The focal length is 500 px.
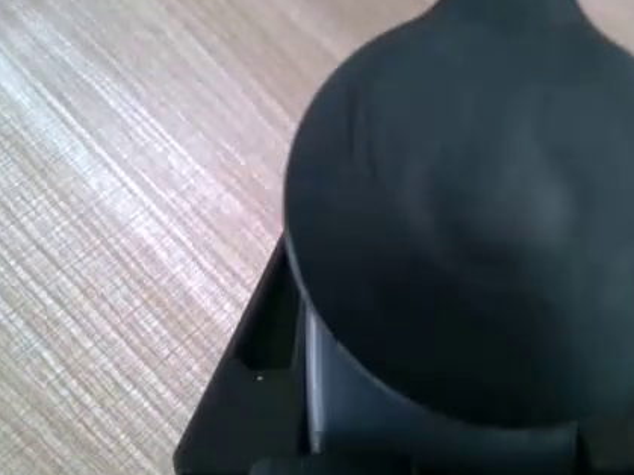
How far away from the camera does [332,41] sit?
0.874 ft

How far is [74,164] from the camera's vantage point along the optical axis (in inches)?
8.78

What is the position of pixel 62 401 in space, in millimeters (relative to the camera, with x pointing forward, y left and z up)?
(193, 96, -62)

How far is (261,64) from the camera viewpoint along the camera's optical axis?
255 millimetres

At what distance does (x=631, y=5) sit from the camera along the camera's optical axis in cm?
31.9

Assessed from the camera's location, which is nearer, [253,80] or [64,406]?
[64,406]

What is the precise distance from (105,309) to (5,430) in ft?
0.17

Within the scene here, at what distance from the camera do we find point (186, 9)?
25.9cm

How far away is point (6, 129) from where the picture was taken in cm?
22.4

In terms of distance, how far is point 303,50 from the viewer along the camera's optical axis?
262 millimetres

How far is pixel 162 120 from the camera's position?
23.6 centimetres

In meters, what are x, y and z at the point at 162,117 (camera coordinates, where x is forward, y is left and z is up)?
(0.237, 0.072, 0.056)

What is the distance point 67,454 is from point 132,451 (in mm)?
22

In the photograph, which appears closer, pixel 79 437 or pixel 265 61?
pixel 79 437

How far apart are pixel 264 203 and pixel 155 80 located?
80 mm

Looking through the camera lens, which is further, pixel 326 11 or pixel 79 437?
pixel 326 11

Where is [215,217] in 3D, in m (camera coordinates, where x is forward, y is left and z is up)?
(0.225, 0.045, 0.009)

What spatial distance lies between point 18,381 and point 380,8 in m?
0.25

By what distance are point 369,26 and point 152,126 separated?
131mm

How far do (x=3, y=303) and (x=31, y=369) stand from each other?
2.9 cm

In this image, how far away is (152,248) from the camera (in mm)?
216
